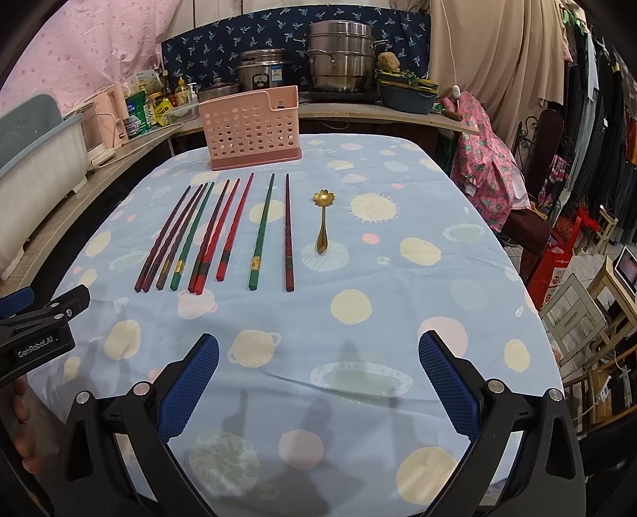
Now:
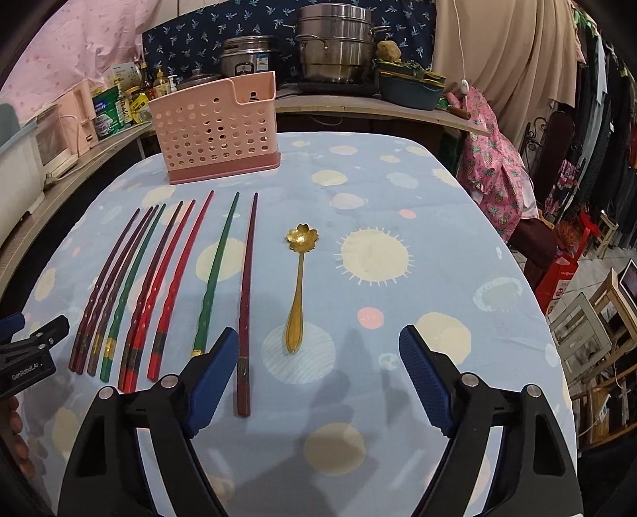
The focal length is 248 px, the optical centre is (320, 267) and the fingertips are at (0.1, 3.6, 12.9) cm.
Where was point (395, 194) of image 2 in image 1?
[389, 174]
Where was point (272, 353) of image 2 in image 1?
[308, 256]
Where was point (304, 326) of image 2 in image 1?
[328, 242]
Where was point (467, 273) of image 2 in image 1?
[439, 220]
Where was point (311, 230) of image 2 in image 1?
[330, 193]
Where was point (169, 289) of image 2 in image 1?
[230, 229]
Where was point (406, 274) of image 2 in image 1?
[394, 217]
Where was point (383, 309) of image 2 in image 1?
[379, 234]
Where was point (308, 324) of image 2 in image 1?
[331, 241]
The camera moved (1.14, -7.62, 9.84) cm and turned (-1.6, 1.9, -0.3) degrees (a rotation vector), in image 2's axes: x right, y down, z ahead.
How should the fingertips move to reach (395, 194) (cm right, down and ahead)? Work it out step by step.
Match in image 1: (389, 174)
Lens distortion: too large to triangulate
Depth ≈ 28.7 cm
Right of the camera ≈ 9.3 cm
Down from the camera ≈ -9.0 cm
Offset = (right, down, depth) - fingertips = (9.3, -9.0, 28.7) - (0.1, 3.6, 12.9) = (9.2, -12.6, 15.8) cm
Would the fingertips close on that exact spot? no
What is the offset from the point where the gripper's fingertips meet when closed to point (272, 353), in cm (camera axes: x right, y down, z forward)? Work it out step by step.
Match in image 1: (308, 256)
Lens distortion: small
With the camera's turn undone = (308, 256) rotated by (1.6, -1.9, 0.3) degrees = (300, 249)
Parallax in y = 249 - 353 = -104 px
Pixels from centre = 249 - 267 = -18 px
Depth = (focal length × move down - pixels from centre × move ahead) / parallax = (248 × (-7.62) - (-18) × 9.84) / (-104) = (-1889.76 - (-177.12)) / (-104) = -1712.64 / (-104) = 16.5 cm
Right of the camera ≈ -3.3 cm
Down from the camera ≈ 6.0 cm
Offset = (right, down, depth) - fingertips = (-3.3, 6.0, 16.5) - (0.1, 3.6, 12.9) = (-3.4, 2.4, 3.6) cm
Would the fingertips close on that exact spot? no
